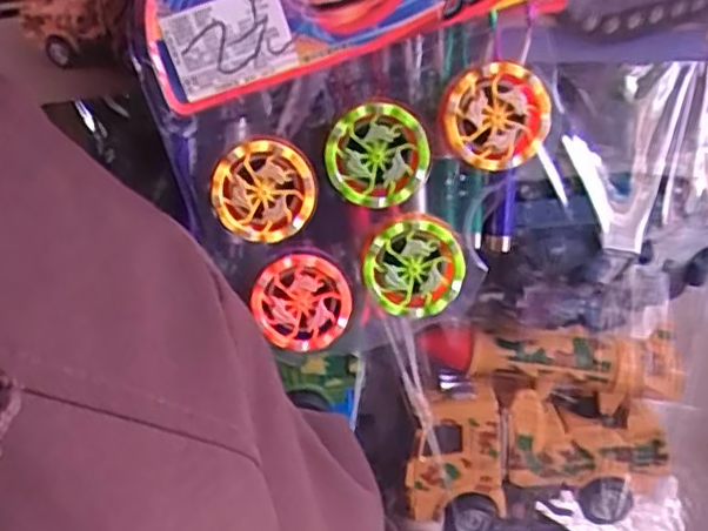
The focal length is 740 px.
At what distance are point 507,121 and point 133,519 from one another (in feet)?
0.667

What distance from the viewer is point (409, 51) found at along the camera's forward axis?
303 mm

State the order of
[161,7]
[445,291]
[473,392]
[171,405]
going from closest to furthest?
[171,405]
[161,7]
[445,291]
[473,392]

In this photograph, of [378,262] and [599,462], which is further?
[599,462]

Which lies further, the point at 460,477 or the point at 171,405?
the point at 460,477

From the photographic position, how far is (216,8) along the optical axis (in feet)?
0.919

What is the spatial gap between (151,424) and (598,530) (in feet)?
1.344

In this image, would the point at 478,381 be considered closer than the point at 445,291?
No

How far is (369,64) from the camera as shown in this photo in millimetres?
314

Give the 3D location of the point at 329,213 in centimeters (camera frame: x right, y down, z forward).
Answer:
(-1.1, -2.3, 32.5)

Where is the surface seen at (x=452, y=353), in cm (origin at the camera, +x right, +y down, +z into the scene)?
(5.3, 4.8, 40.3)

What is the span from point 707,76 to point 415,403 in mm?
214

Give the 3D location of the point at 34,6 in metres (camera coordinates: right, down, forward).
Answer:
(-0.129, -0.104, 0.298)

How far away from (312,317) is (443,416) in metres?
0.121

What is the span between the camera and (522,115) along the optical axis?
0.943 ft

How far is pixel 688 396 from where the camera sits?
46.6 cm

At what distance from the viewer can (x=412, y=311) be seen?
0.313 m

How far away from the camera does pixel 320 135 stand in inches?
12.78

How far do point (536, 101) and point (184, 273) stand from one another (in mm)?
155

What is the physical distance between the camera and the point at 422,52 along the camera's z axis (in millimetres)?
303

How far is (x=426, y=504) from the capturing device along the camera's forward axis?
0.410 m

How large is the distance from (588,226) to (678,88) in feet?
0.280

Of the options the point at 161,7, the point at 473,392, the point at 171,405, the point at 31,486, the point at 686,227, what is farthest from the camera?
the point at 473,392
